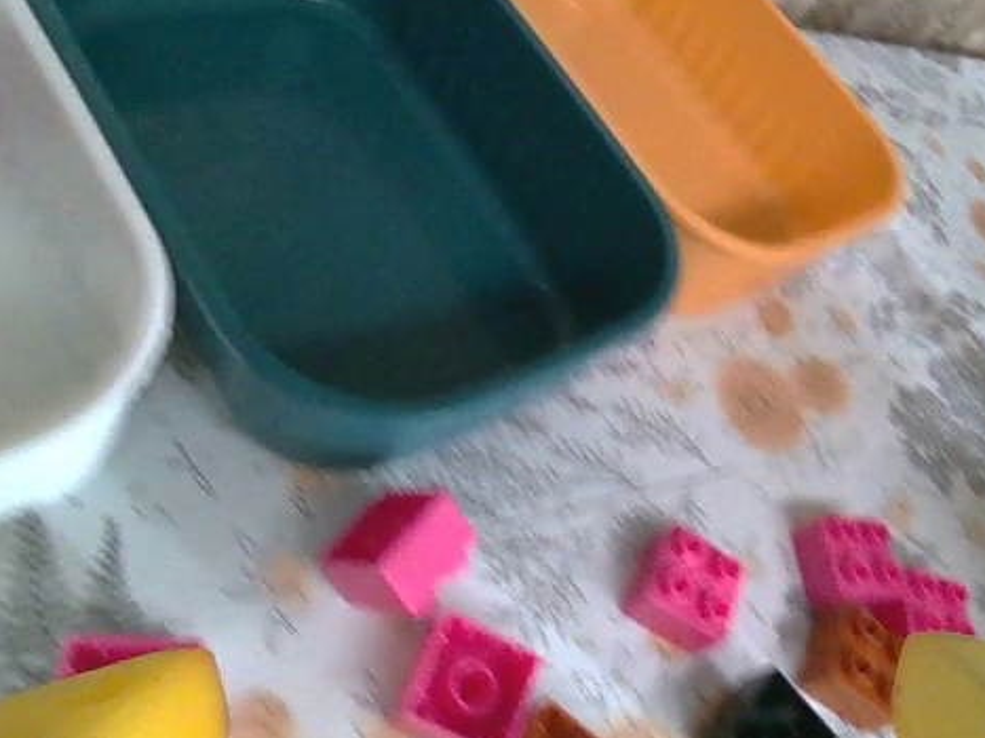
Compute the distance between the fingertips and the teal tray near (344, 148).
Answer: Around 28.7 centimeters
